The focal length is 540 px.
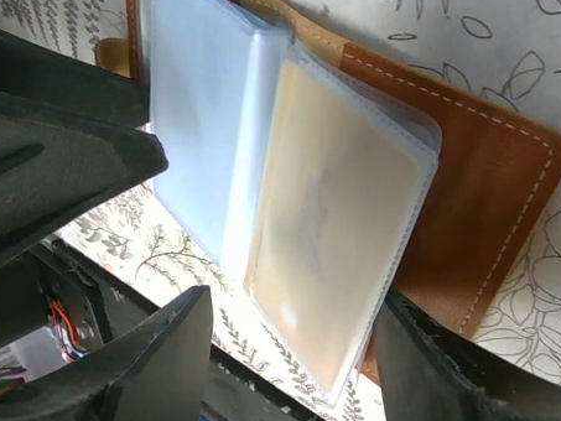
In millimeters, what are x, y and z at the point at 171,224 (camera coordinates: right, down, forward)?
(-50, 7, 248)

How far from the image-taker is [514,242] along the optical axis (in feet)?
0.403

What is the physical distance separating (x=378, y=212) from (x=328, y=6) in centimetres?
5.5

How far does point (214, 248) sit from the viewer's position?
7.80 inches

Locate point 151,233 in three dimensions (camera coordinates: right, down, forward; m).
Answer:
(-0.064, 0.012, 0.267)

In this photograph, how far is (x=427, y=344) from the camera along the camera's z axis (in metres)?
0.095

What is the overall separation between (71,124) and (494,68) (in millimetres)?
112

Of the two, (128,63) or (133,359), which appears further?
(128,63)

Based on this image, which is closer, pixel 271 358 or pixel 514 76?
pixel 514 76

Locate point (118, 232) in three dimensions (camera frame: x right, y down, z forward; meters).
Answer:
(-0.089, 0.012, 0.298)

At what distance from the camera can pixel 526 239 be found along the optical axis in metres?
0.122

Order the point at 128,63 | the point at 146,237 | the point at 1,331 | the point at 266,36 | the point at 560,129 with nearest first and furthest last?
the point at 560,129 < the point at 266,36 < the point at 128,63 < the point at 146,237 < the point at 1,331

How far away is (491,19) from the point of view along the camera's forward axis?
0.363 feet

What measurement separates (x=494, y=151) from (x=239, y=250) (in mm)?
99

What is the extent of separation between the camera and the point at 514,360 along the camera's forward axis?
0.450 feet

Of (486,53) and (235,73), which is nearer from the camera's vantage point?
(486,53)

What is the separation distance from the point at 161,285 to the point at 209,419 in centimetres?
8.6

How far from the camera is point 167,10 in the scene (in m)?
0.170

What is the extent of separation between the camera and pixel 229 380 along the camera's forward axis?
0.267 metres

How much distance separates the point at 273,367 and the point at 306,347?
0.064 metres

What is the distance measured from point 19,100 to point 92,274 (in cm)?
22.7

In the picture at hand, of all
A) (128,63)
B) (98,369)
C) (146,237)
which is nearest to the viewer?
(98,369)

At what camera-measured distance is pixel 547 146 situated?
11.1 centimetres
